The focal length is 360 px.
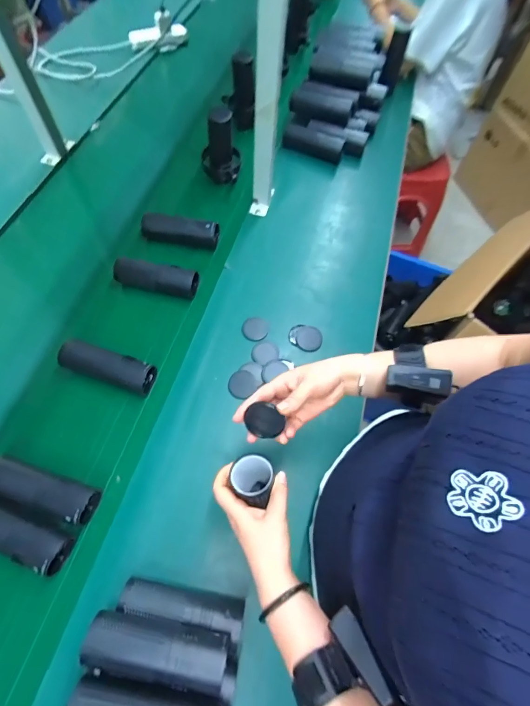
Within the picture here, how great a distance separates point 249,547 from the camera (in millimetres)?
399

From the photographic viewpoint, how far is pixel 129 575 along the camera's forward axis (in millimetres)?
519

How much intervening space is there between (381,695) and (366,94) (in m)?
1.291

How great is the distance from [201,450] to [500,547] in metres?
0.478

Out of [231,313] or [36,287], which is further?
[36,287]

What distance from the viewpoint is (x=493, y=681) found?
16.4 centimetres

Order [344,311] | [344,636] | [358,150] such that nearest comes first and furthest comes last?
[344,636] < [344,311] < [358,150]

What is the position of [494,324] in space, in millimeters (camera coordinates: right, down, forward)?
(748, -93, 1167)

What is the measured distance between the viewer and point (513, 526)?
0.649 ft

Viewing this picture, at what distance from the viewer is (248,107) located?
90.4cm

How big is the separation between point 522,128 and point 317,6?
123.6 cm

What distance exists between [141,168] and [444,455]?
4.354 ft

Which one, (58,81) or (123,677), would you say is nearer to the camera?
(123,677)

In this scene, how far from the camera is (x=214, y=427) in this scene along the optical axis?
622mm

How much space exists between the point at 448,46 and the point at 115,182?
1.234 metres

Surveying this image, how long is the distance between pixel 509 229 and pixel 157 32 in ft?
4.293

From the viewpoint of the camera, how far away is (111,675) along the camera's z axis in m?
0.409

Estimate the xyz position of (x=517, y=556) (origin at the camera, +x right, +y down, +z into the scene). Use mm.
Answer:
(133, 107, 188)

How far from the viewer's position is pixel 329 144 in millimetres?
979

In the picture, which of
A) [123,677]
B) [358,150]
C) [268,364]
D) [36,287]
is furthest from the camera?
[36,287]

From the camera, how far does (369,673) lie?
298 millimetres

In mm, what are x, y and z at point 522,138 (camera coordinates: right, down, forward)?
(1379, -1153, 1920)

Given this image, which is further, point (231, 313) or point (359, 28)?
point (359, 28)
